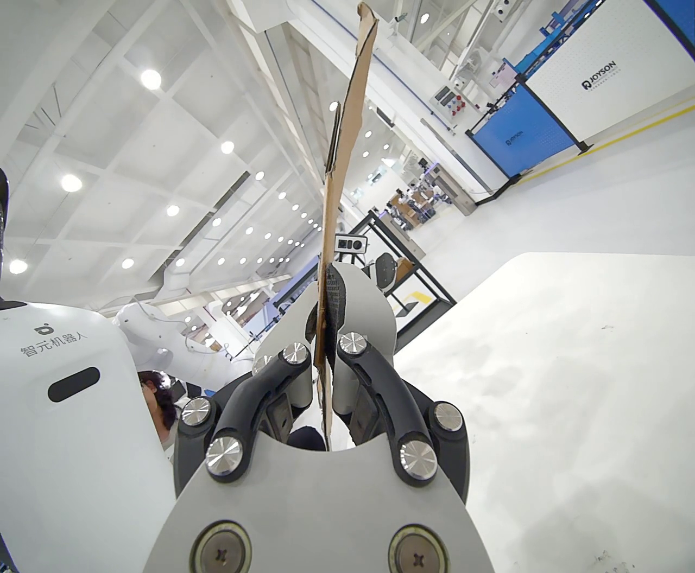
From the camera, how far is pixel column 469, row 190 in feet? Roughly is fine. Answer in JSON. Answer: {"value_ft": 14}
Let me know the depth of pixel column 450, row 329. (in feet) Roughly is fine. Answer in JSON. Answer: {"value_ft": 2}
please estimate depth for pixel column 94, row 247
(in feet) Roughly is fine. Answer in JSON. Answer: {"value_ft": 10}
